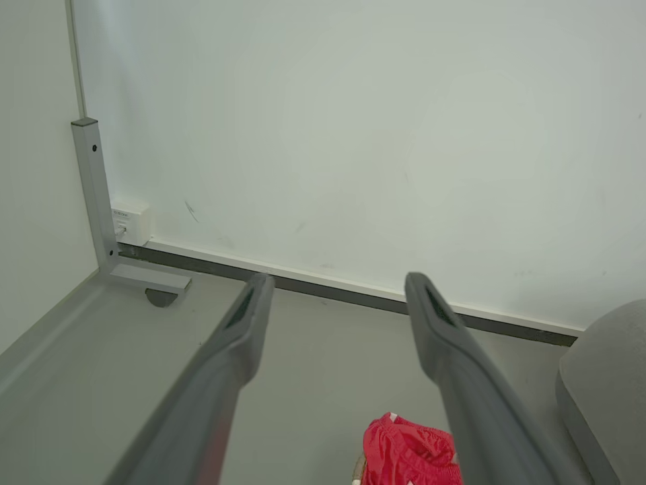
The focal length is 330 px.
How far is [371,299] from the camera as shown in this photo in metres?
0.88

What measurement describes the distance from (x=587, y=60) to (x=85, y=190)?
3.137ft

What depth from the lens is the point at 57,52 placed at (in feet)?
1.63

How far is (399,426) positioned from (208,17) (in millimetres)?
754

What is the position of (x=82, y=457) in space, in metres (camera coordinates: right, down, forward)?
(-0.363, 0.323, 0.469)

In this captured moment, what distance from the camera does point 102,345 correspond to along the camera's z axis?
641 mm

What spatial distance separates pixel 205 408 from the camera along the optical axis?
64 millimetres

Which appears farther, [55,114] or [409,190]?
[409,190]

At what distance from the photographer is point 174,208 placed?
807 millimetres

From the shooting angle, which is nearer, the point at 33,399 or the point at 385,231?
the point at 33,399

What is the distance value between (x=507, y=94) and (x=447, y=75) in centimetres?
12.3

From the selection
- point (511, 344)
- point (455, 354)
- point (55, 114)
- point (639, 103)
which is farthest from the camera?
point (511, 344)

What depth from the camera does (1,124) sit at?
0.43m

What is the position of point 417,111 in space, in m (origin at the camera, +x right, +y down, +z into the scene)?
(0.188, -0.259, 0.651)

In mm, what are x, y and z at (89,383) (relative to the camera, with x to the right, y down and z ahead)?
(-417, 252, 569)

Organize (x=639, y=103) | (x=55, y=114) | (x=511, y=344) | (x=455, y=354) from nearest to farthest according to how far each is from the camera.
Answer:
(x=455, y=354), (x=55, y=114), (x=639, y=103), (x=511, y=344)

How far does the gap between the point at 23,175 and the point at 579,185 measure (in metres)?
1.02

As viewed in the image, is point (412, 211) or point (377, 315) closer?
point (412, 211)

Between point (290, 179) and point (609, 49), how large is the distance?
0.65 metres

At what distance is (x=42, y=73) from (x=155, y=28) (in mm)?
234

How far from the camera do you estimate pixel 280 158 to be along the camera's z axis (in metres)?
0.72

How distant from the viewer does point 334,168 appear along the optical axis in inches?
28.42

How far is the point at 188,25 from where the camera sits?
618 mm
